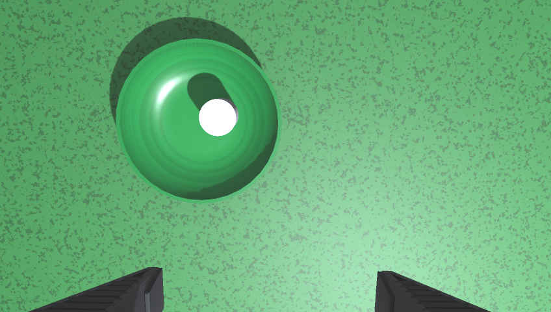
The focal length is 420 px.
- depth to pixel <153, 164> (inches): 14.6
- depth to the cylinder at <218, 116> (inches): 13.4
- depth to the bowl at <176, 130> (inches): 14.9
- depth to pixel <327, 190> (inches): 15.6
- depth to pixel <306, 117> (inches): 15.1
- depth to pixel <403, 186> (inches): 15.6
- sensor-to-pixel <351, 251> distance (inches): 16.0
